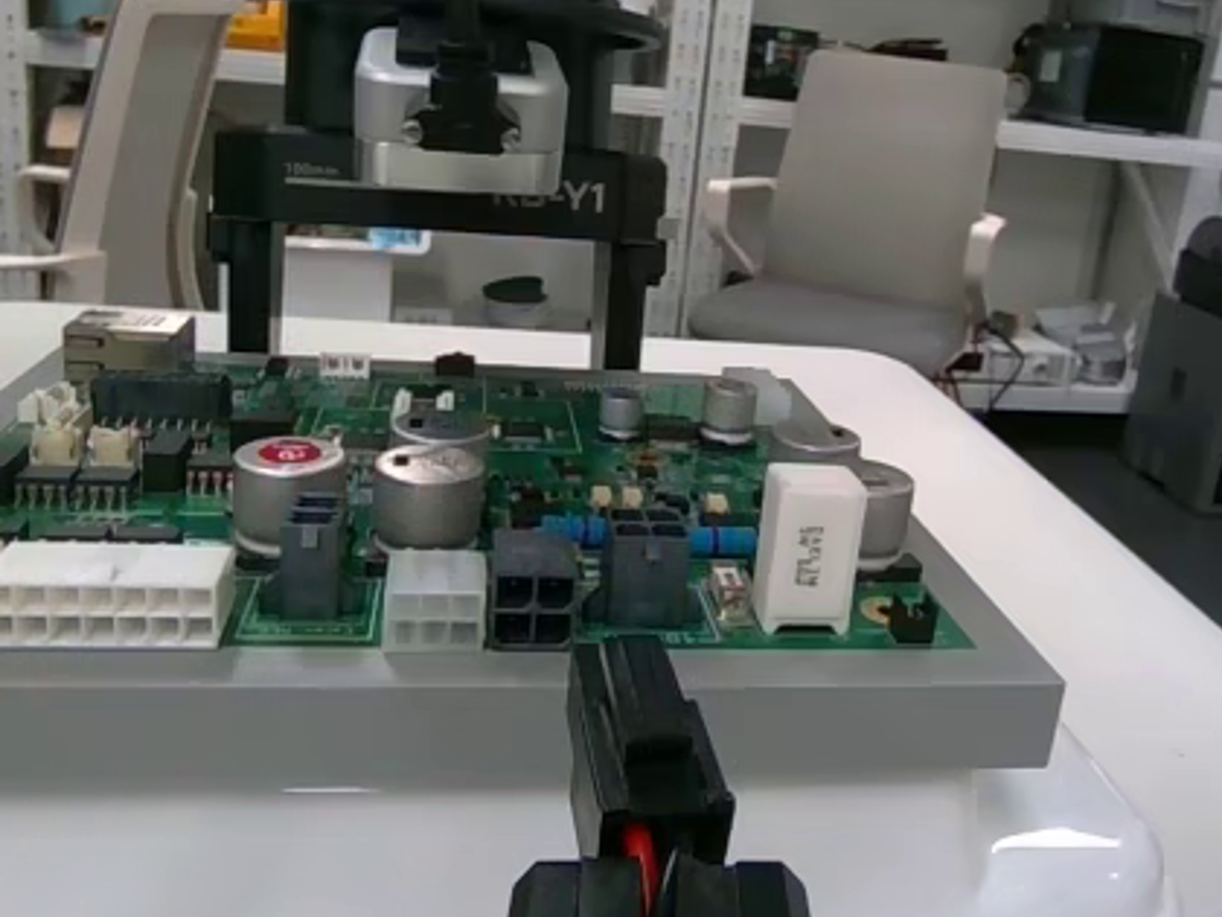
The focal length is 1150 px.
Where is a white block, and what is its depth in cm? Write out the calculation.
Pixel: (807, 557)
Opposite edges: (800, 625), (819, 466)
Span in the image = sqrt((819 - 800)**2 + (625 - 466)**2) = 160 px
True span ~ 2.5 cm
Depth = focal length * true span / span in the image = 1150 * 2.5 / 160 = 18.0 cm
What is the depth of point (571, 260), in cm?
272.8
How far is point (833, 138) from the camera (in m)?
2.13
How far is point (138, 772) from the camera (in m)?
0.15
